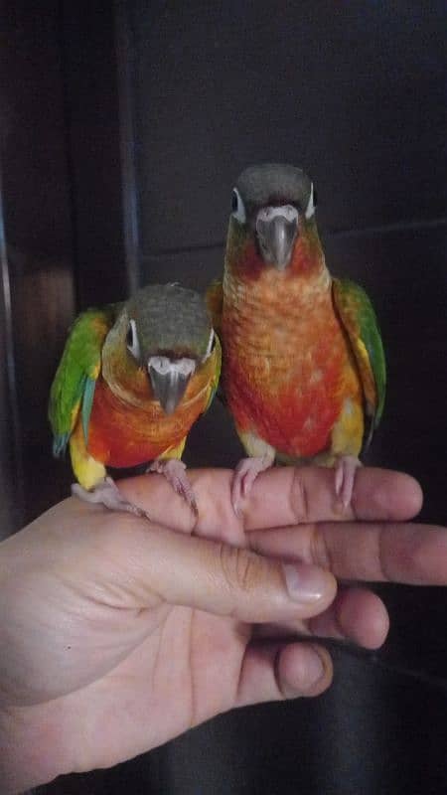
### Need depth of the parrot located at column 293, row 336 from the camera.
approx. 331 millimetres

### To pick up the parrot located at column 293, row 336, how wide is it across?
approx. 49 millimetres

